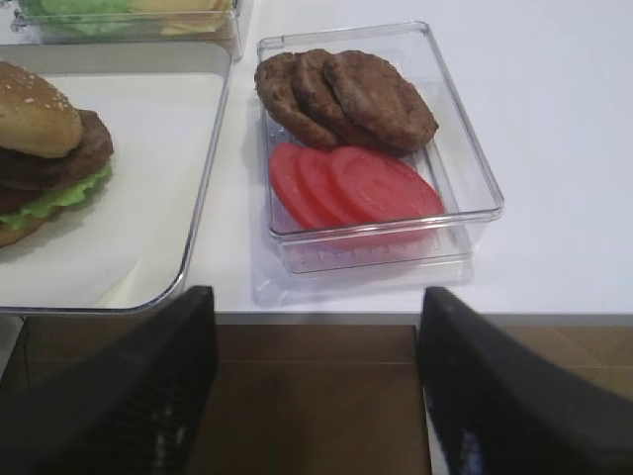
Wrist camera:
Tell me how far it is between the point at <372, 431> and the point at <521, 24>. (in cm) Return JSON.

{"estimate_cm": 83.4}

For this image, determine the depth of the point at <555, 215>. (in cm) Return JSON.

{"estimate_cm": 32.5}

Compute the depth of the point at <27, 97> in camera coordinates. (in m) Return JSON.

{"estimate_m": 0.291}

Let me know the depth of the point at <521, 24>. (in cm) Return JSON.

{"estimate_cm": 46.5}

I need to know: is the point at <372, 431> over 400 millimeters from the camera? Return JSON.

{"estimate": true}

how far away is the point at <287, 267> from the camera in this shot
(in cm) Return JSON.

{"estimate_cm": 29.9}

